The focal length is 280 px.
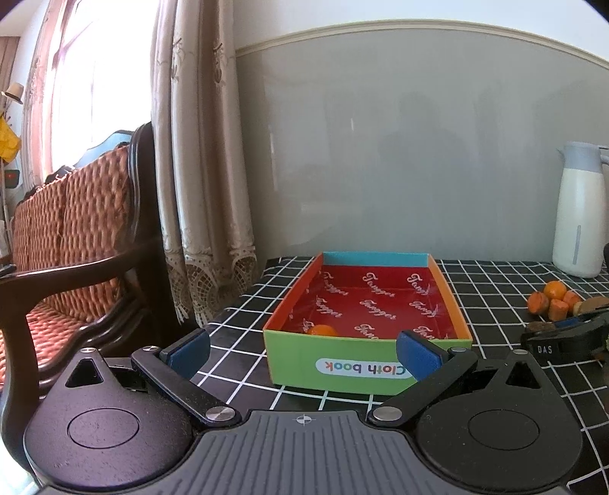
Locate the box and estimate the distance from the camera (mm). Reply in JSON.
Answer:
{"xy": [365, 368], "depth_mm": 199}

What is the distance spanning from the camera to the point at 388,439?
5.1 centimetres

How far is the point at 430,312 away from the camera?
328mm

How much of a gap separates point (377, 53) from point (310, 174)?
12.49 inches

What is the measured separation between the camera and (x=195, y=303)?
58.2 centimetres

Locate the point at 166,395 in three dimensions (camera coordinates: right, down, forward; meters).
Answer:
(-0.039, 0.037, 0.067)

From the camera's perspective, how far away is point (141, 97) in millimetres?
768

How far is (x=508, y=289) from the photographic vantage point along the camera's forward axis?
368 millimetres

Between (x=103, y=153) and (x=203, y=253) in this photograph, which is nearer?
(x=203, y=253)

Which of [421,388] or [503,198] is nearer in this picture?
[421,388]

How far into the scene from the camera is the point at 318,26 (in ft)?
1.597

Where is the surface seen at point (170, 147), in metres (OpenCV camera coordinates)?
(-0.279, -0.241, 0.511)

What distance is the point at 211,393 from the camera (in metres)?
0.222

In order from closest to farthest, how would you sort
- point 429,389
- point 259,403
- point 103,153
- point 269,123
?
point 429,389, point 259,403, point 269,123, point 103,153

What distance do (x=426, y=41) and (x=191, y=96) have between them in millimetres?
515

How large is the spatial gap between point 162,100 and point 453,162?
619mm

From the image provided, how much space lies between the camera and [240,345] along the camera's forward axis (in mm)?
296

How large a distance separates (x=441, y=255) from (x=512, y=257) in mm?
170
